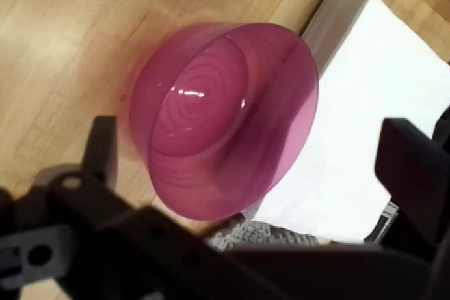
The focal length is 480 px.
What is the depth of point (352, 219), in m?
0.401
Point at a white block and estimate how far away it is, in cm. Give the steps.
Location: (369, 108)
Opposite edges: (277, 226), (405, 24)
Size in the image = √((405 − 277)² + (226 − 24)²) = 239 px
Physical size ≈ 16.9 cm
Depth = focal length × physical size ÷ size in the image = 480 × 16.9 ÷ 239 = 33.9 cm
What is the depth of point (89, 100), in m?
0.266
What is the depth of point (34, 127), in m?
0.255
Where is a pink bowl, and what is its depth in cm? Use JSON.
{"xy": [225, 120], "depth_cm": 32.9}
